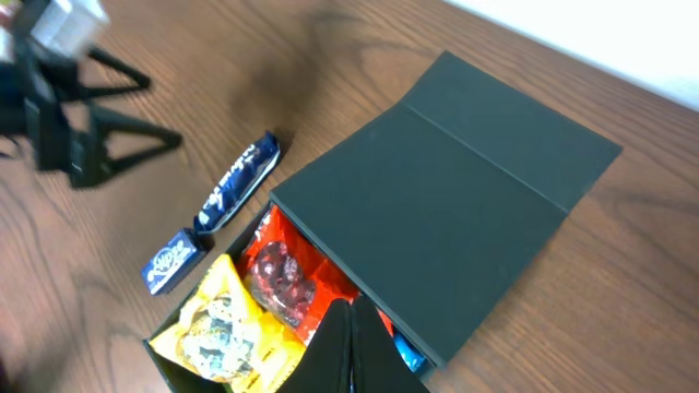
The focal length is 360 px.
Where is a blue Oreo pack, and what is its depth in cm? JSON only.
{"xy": [238, 183], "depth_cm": 41.1}
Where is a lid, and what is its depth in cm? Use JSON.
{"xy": [433, 202], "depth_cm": 32.2}
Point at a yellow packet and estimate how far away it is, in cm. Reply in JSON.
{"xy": [229, 342], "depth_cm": 30.5}
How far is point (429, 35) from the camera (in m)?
0.41
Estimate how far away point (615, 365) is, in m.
0.28
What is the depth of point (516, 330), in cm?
30.6
